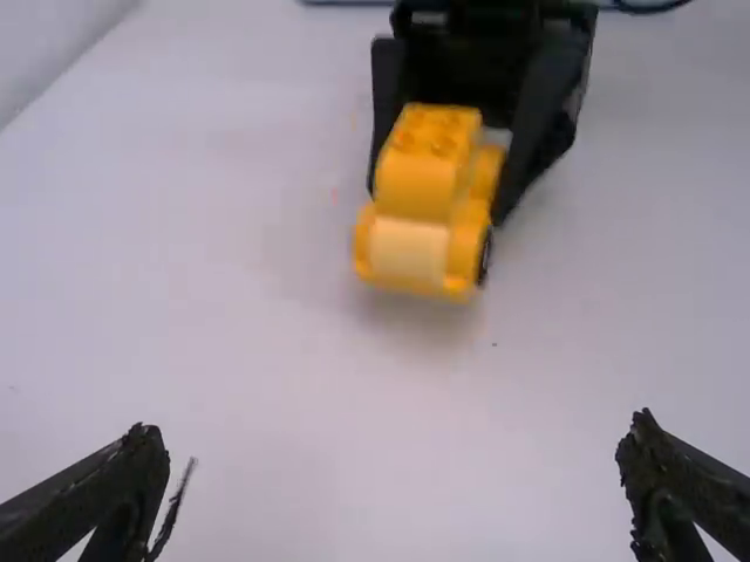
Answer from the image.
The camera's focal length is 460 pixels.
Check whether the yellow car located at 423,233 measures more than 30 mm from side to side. Yes.
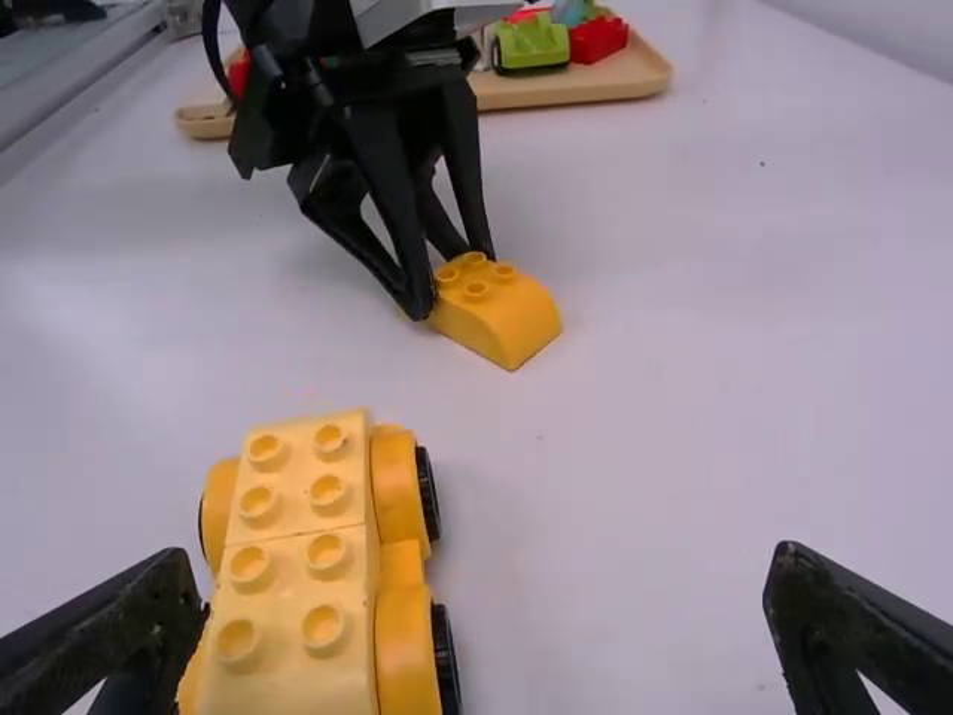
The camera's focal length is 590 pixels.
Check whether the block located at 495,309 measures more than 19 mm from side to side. Yes.
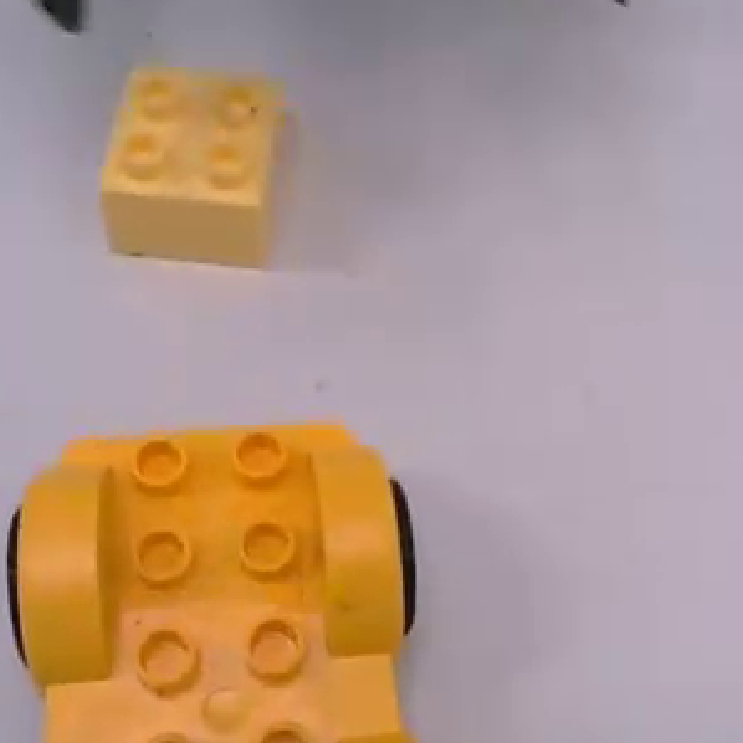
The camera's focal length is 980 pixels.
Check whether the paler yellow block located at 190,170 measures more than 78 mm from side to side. No.
